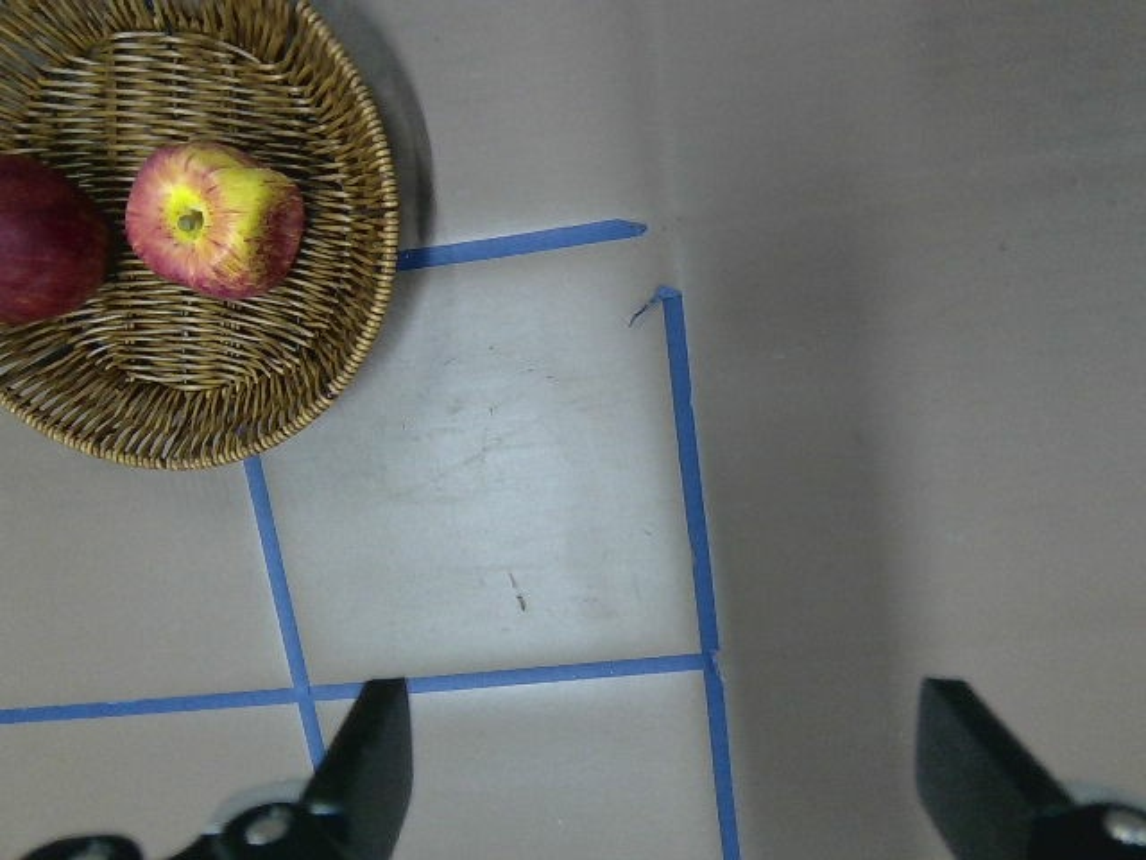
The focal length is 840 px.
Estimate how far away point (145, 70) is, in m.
0.411
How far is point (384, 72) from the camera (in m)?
0.406
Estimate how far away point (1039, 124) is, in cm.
38.6
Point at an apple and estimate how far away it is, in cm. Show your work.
Position in the image: (217, 219)
Edges: (187, 285), (241, 153)
Size in the image = √((241 - 187)² + (285 - 153)²) = 143 px
Physical size ≈ 6.3 cm
Depth = focal length × physical size / size in the image = 840 × 6.3 / 143 = 37.0 cm
